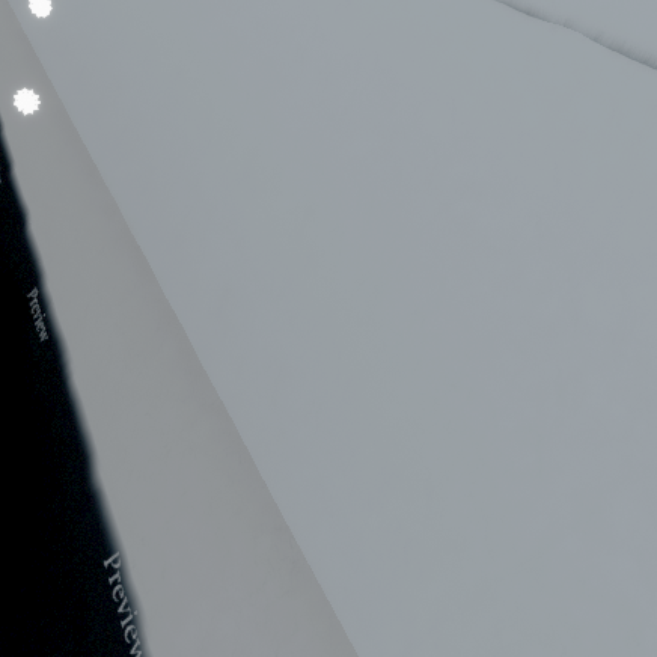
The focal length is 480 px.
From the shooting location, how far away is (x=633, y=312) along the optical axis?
1.94m

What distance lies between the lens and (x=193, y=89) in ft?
11.1

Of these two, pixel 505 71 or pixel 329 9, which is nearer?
pixel 505 71

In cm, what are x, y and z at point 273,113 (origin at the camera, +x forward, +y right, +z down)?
(297, -36, -140)

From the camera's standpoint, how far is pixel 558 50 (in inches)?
91.6

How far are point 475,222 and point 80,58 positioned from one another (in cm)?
427

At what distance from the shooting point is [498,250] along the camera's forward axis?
7.18ft

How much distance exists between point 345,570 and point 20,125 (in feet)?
20.1

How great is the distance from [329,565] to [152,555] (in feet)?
4.78

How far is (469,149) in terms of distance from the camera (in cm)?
237

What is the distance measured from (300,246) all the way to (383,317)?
0.64m

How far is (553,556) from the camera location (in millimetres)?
1856

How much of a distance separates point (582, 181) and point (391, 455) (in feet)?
4.63

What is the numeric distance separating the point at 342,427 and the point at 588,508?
0.93 metres

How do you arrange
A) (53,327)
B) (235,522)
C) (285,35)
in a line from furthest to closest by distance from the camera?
(53,327) → (285,35) → (235,522)

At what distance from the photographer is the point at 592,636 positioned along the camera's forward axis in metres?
1.77

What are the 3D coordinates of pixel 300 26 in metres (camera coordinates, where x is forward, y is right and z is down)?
(3.08, -0.19, -2.06)

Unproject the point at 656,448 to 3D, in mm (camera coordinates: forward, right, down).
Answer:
(1827, 1087, 387)

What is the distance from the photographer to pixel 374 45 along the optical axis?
2787 mm

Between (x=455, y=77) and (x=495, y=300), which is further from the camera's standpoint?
(x=455, y=77)

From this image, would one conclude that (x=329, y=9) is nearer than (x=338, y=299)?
No

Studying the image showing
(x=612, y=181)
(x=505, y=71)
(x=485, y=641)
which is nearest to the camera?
(x=485, y=641)

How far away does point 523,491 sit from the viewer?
1932mm
